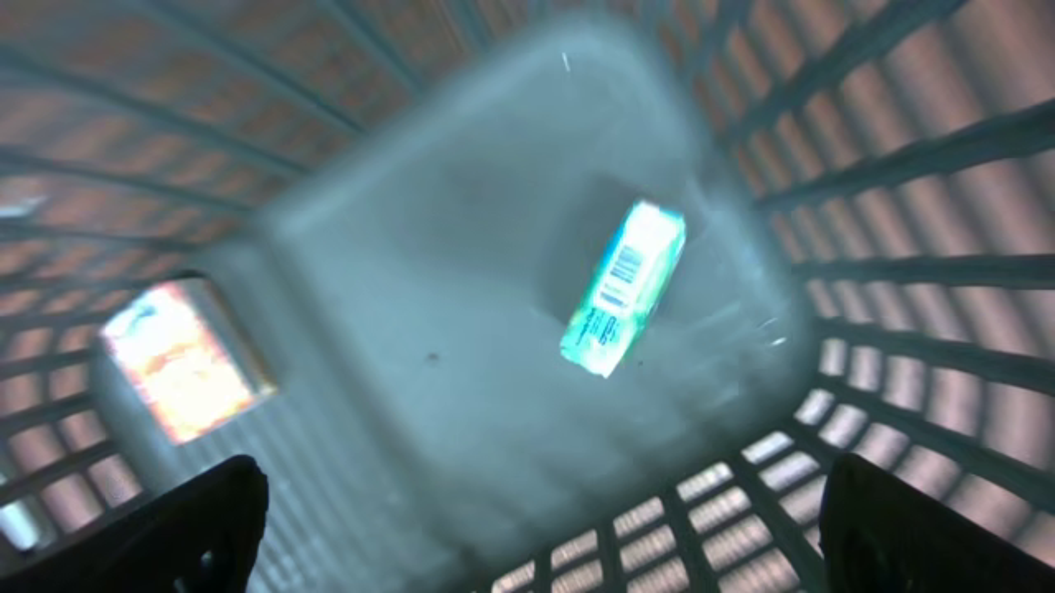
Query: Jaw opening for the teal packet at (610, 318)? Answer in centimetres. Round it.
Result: 3 cm, roughly.
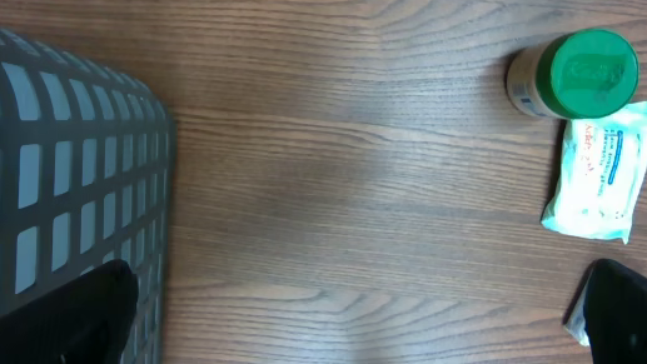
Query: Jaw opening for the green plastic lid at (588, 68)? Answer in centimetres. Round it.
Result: 7 cm, roughly.
